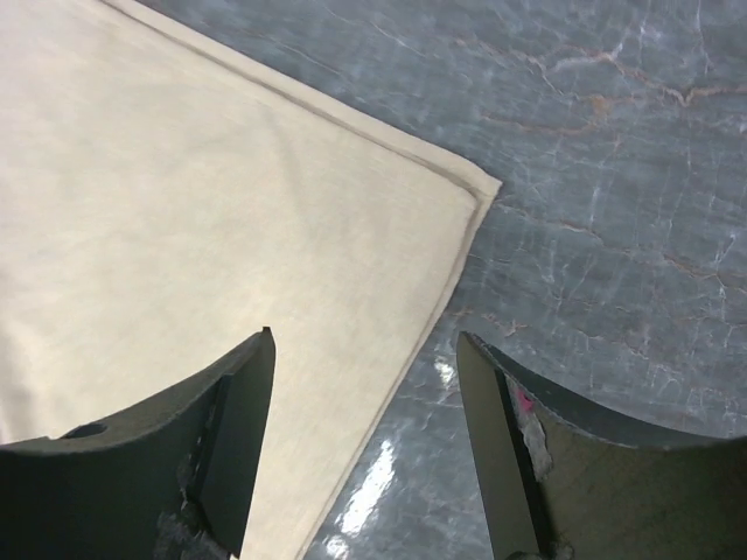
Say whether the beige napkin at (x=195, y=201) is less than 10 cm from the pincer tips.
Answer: No
